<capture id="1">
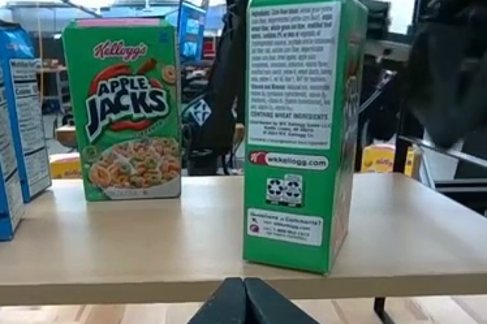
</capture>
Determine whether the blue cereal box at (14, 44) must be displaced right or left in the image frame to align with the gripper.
Right.
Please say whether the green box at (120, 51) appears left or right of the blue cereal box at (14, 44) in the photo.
Right.
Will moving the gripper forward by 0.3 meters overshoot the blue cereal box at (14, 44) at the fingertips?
Yep.
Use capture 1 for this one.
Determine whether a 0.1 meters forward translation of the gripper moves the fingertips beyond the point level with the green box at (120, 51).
Nope.
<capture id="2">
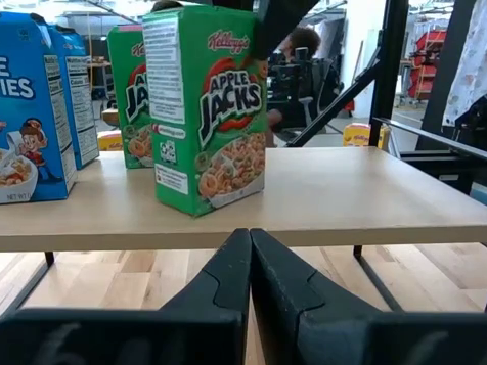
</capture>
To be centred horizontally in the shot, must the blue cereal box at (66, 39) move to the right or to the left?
Right.
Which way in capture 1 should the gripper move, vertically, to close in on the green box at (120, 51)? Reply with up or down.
Up.
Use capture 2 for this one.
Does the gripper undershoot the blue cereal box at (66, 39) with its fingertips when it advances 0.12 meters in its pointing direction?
Yep.
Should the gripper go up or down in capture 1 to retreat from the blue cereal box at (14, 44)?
Down.
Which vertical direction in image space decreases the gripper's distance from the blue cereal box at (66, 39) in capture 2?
Up.
